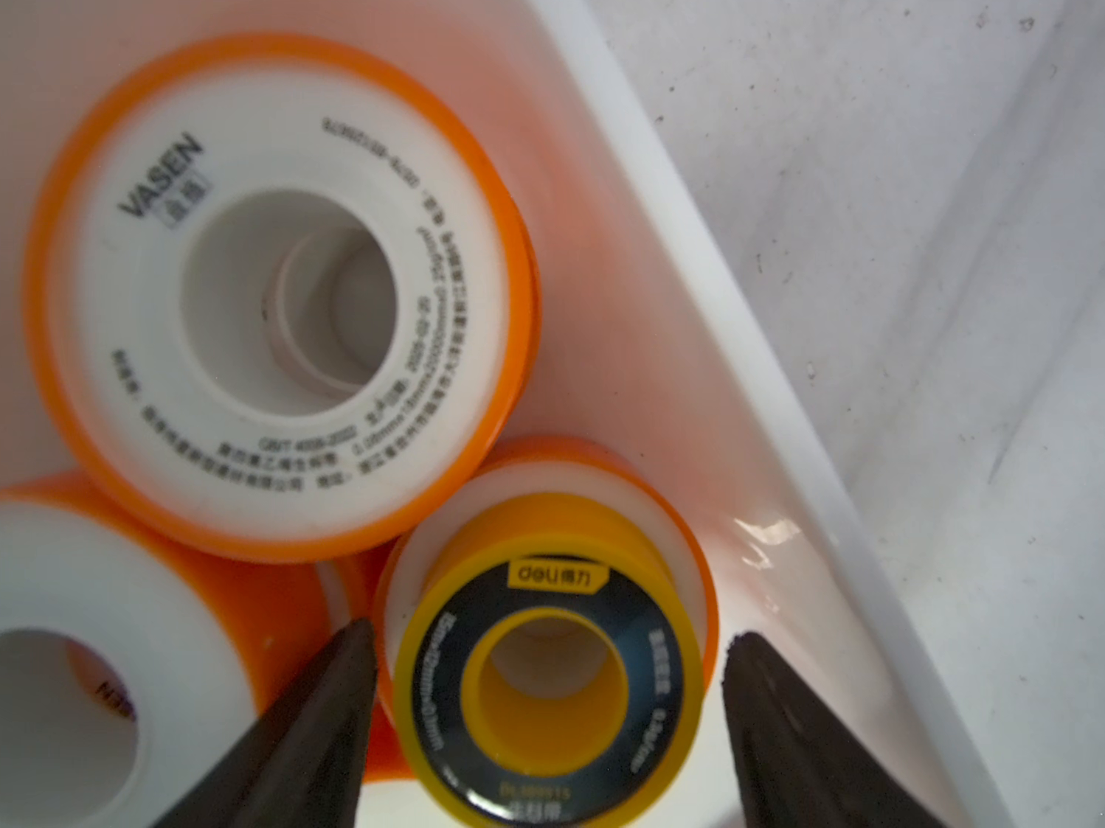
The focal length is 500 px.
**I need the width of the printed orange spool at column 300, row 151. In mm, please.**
Approximately 70 millimeters.

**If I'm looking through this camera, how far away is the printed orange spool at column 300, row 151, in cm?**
Approximately 7.1 centimeters.

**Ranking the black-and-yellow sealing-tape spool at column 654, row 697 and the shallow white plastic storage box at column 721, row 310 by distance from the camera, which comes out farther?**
The black-and-yellow sealing-tape spool.

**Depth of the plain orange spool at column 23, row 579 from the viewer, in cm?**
Approximately 7.3 centimeters.

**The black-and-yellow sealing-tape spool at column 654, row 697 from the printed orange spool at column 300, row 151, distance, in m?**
Approximately 0.102 meters.

